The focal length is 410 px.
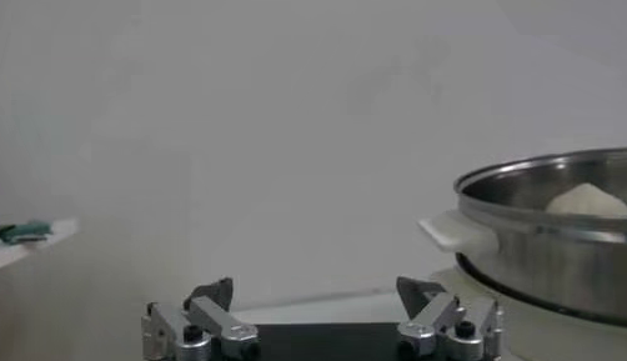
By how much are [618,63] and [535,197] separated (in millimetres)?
324

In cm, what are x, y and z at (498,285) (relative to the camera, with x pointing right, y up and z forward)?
(14.8, -8.4, 33.3)

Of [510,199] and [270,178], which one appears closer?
[510,199]

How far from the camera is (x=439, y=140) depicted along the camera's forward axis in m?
0.663

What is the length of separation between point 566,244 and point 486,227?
0.063 metres

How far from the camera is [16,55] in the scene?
623 millimetres

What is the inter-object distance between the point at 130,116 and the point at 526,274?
58.8cm

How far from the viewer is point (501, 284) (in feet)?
1.080

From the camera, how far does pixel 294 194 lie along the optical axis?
2.211ft

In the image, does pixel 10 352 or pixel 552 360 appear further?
pixel 10 352

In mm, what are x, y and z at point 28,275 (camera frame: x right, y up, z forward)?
(-502, -166, 689)

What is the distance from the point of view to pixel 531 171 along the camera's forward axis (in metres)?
0.493

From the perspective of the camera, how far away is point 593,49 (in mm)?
641

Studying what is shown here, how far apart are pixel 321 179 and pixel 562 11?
44.1cm

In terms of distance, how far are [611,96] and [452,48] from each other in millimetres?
259

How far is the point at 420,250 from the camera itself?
696mm

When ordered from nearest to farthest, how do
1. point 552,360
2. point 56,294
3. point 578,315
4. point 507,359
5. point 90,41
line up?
point 578,315
point 552,360
point 507,359
point 90,41
point 56,294

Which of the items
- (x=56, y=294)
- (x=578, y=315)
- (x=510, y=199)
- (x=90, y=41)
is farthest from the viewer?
(x=56, y=294)

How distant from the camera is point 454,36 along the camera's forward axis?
25.03 inches

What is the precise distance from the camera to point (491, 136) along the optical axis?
2.177ft

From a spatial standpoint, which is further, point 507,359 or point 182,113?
point 182,113

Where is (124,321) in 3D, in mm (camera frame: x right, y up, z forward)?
(-338, -251, 708)

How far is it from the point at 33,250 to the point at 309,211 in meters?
0.390
